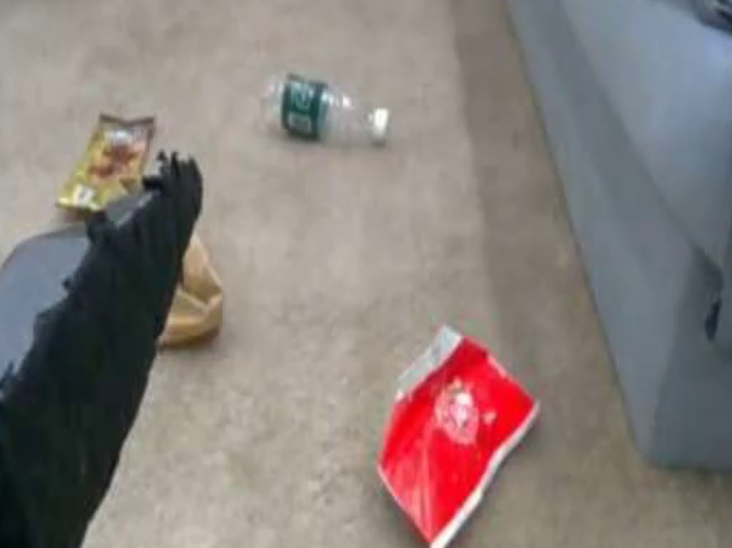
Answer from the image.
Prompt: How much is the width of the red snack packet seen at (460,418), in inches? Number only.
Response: 3.8

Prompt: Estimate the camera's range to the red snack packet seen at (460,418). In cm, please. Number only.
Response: 57.6

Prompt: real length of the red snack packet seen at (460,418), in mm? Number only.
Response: 140

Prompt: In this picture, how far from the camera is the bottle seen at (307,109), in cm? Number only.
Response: 96.1

